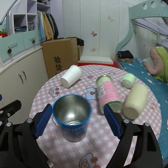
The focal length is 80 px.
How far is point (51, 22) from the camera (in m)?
1.070
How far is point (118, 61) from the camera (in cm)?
134.7
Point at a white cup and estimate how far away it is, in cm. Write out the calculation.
Position in the image: (71, 77)
Edges: (63, 85), (79, 67)
Span in pixels = √((79 - 63)² + (85 - 67)²) = 24 px
True span ≈ 10.7 cm
Distance = focal length · true span / span in pixels = 80 · 10.7 / 24 = 35.7 cm
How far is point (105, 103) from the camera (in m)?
0.199
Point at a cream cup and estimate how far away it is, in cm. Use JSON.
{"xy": [136, 100], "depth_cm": 17.6}
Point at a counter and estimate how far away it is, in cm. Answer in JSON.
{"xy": [103, 142], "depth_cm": 15.8}
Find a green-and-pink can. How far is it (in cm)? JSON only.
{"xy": [108, 93], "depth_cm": 21.5}
